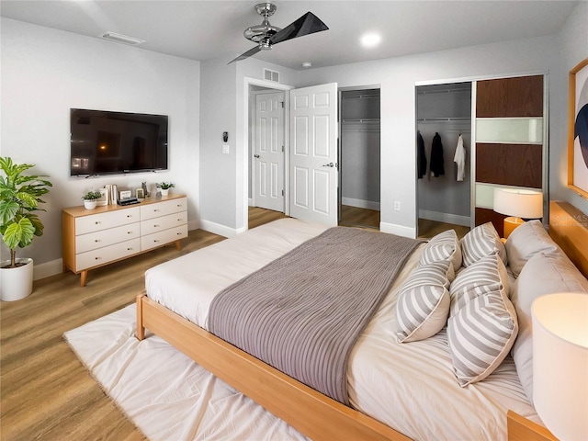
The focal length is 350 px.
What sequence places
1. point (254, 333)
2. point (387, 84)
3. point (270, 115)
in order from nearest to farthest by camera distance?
point (254, 333) < point (387, 84) < point (270, 115)

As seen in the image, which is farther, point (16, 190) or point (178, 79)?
point (178, 79)

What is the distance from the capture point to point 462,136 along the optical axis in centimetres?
506

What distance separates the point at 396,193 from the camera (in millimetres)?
4727

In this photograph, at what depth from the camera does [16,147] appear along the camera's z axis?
10.6 feet

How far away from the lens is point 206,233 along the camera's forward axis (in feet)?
16.5

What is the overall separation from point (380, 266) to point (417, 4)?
6.89 feet

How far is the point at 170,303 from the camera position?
2.06 metres

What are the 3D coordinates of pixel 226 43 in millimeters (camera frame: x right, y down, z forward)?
(-745, -1952, 3848)

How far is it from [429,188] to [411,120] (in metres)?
1.57

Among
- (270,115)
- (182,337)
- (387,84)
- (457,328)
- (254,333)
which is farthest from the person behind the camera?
(270,115)

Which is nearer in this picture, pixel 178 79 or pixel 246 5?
pixel 246 5

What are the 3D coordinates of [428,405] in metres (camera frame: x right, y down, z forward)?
(0.46, 0.63, 1.18)

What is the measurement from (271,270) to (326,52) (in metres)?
3.22

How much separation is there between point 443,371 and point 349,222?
4286mm

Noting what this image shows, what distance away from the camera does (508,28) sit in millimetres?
3309

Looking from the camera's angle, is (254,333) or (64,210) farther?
(64,210)

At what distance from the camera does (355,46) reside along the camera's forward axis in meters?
3.94

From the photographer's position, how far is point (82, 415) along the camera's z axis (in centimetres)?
176

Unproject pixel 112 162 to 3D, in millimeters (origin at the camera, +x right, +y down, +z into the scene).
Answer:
(-2038, -655, 3914)

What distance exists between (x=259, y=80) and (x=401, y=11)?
2277mm

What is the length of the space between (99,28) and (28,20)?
22.0 inches

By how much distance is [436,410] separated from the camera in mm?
1167
